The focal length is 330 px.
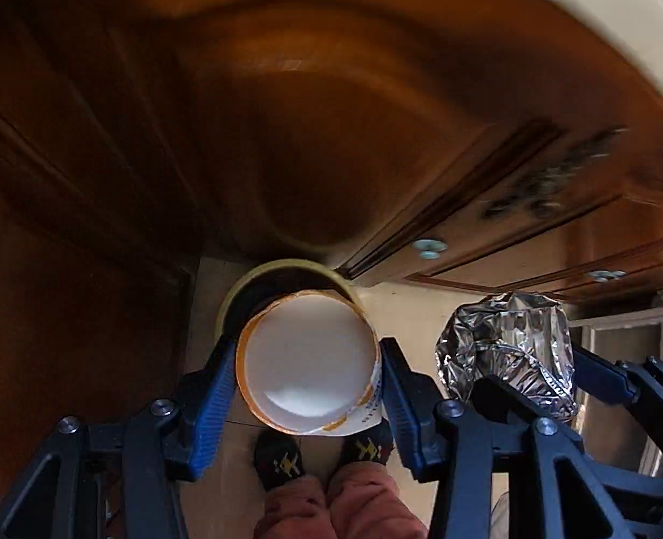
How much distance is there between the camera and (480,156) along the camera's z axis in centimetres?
17.8

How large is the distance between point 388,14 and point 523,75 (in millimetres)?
61

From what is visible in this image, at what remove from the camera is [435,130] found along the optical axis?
0.531 feet

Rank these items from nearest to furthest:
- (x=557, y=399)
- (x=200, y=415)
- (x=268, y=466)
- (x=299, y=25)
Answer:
(x=200, y=415), (x=299, y=25), (x=557, y=399), (x=268, y=466)

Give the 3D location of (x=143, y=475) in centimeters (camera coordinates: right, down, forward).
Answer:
(-3.7, 4.2, 5.0)

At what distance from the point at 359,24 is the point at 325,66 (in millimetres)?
30

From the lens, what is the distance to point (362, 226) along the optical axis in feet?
1.174

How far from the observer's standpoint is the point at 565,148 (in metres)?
0.145

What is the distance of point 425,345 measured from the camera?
2.610ft

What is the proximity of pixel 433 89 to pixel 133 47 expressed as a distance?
0.451 ft

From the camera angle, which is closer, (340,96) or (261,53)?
(261,53)

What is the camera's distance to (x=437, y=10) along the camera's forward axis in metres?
0.083

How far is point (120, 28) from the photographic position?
3.65 inches

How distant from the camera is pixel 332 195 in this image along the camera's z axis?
28.1 cm

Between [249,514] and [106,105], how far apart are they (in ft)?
2.895

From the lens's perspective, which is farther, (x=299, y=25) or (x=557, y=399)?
(x=557, y=399)

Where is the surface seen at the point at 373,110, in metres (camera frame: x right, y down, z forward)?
(0.022, -0.078, 0.153)

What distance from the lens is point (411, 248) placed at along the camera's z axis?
15.82 inches

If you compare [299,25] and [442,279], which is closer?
[299,25]

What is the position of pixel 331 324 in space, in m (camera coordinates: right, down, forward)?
(0.000, 0.019, 0.117)

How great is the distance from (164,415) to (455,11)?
0.481 ft

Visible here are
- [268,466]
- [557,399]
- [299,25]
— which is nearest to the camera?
[299,25]

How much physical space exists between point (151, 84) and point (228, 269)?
0.612 meters
